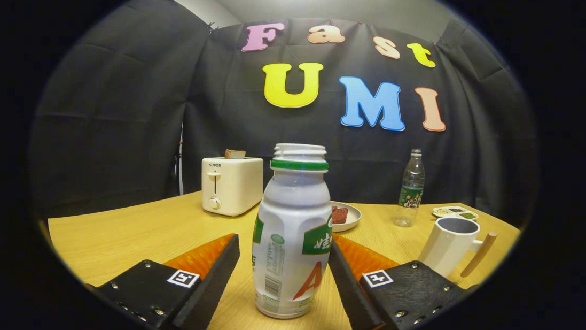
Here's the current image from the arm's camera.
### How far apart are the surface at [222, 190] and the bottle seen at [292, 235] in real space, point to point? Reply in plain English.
Best guess: 34.2cm.

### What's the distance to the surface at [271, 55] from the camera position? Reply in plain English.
83.6cm, roughly.

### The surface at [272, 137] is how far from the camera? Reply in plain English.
Around 82.9cm.

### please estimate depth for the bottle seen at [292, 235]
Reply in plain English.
Around 9.4cm.

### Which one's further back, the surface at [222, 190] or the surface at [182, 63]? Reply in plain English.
The surface at [182, 63] is the farther one.

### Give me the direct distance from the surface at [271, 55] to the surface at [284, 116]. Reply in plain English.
Estimated: 47.8cm.

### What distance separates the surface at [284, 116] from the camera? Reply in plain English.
It's 82.4cm away.

